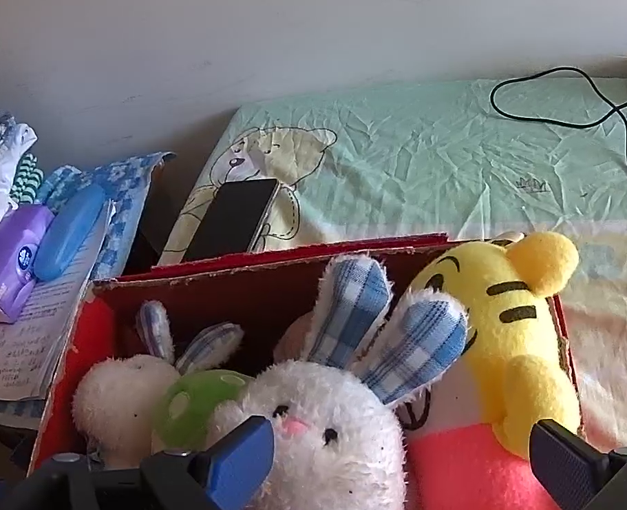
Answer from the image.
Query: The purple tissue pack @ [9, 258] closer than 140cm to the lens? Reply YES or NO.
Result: YES
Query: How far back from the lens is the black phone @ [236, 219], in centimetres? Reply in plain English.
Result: In this image, the depth of the black phone @ [236, 219] is roughly 52.2cm.
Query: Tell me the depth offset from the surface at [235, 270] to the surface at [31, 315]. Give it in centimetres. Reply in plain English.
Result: Seen from the camera, the surface at [31, 315] lies further off than the surface at [235, 270] by about 25.8cm.
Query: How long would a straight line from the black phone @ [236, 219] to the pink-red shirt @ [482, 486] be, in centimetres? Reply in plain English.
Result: The segment joining the black phone @ [236, 219] and the pink-red shirt @ [482, 486] has a length of 39.1cm.
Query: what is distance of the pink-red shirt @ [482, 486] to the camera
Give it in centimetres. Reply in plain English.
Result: The pink-red shirt @ [482, 486] lies at roughly 18.4cm from the camera.
